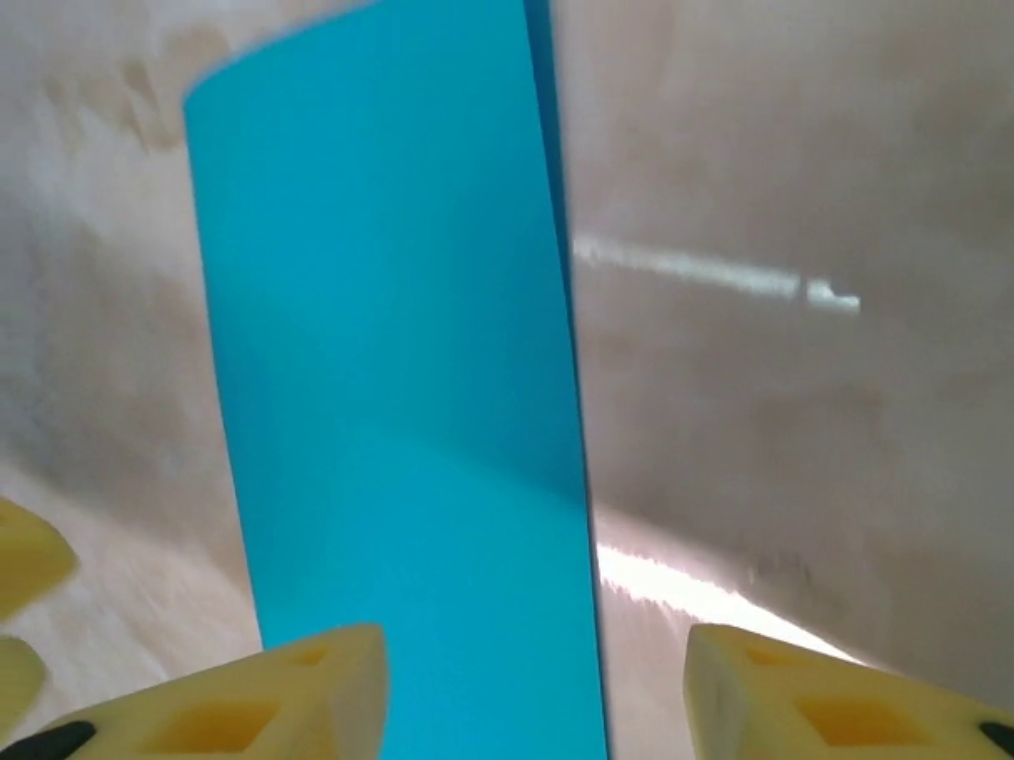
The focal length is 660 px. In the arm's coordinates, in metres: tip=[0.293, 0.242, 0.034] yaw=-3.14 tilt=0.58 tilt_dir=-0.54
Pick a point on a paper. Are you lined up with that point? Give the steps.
Paper: at (392, 419)
Where the gripper would land: (614, 580)
Gap right in the picture: about -0.049 m
Gap up in the picture: about 0.025 m
Picture right, in the arm's axes = (cos(yaw), sin(yaw)) = (cos(-3.14), sin(-3.14)) = (-1.000, -0.002)
Picture up, in the arm's axes = (-sin(yaw), cos(yaw)) = (0.002, -1.000)
Move = gap right * picture right + gap up * picture up = -0.049 * (-1.000, -0.002) + 0.025 * (0.002, -1.000) = (0.049, -0.025) m
Goal = tip + move = (0.293, 0.242) + (0.049, -0.025) = (0.342, 0.217) m
Length of the move = sqrt(0.049^2 + (-0.025)^2) = 0.055 m
Lined up (within 0.02 m)? 0.055 >= 0.02, so no
